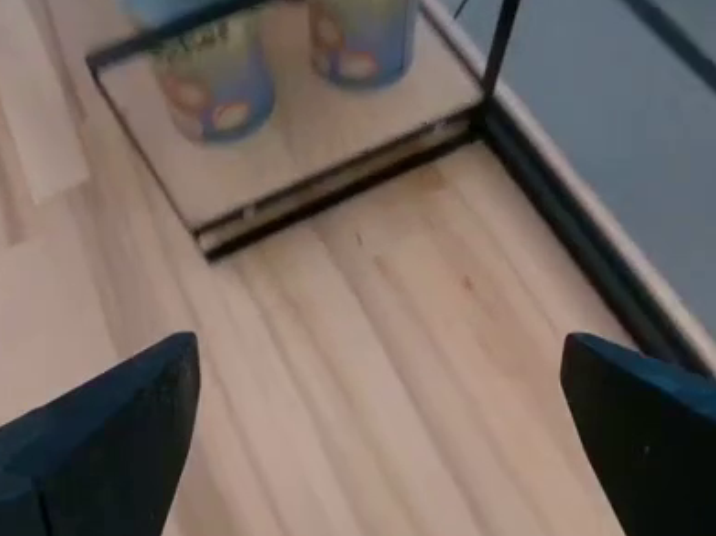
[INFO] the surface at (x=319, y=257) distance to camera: 38.0 cm
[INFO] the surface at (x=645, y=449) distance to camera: 8.7 cm
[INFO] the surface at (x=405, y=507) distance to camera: 32.2 cm
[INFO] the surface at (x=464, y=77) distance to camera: 37.9 cm
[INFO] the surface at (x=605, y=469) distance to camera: 9.7 cm
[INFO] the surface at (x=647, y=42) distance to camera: 152.3 cm
